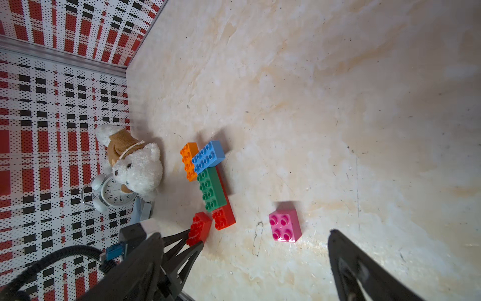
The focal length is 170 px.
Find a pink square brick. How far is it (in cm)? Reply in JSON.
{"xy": [283, 218], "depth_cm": 21.0}
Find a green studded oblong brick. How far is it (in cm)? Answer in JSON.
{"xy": [208, 178], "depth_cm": 28.6}
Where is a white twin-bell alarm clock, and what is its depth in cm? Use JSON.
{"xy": [107, 192], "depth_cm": 54.6}
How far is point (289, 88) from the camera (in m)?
0.225
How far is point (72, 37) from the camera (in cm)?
56.5
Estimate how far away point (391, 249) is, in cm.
16.1
